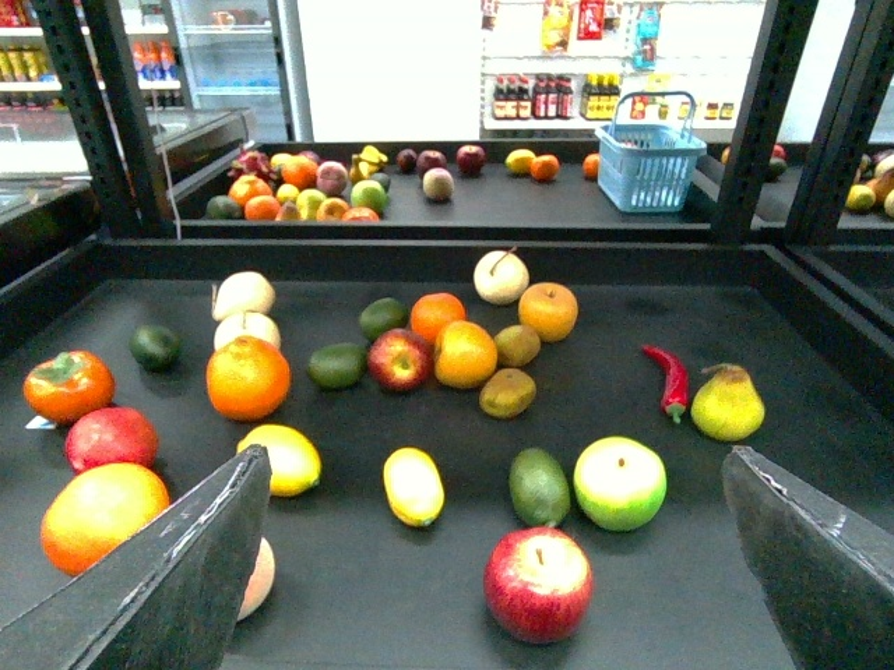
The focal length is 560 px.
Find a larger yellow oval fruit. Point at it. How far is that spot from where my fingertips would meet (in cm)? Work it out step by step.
Where the fingertips would meet: at (490, 466), depth ≈ 10.0 cm
Larger yellow oval fruit: at (414, 489), depth ≈ 55.9 cm
Forward = object depth − fingertip depth = 55.9 − 10.0 = 45.9 cm
Right of the fingertips ≈ -4.1 cm
Down from the fingertips ≈ 12.6 cm
Total distance = √(forward² + right² + down²) = √(45.9² + (-4.1)² + 12.6²) = 47.8 cm
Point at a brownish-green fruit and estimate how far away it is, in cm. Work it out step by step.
Pixel: (507, 394)
Opposite edges: (487, 414), (528, 374)
Apparent span = √((528 − 487)² + (414 − 374)²) = 57 px
Physical span ≈ 7.5 cm
Depth = focal length × physical span / apparent span = 560 × 7.5 / 57 = 73.7 cm
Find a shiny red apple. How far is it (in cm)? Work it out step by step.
Pixel: (538, 575)
Opposite edges: (539, 526), (539, 642)
Apparent span = 642 − 526 = 116 px
Physical span ≈ 9.0 cm
Depth = focal length × physical span / apparent span = 560 × 9.0 / 116 = 43.4 cm
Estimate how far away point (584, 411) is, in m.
0.72
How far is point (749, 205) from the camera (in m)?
1.07
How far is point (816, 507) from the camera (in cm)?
7.9
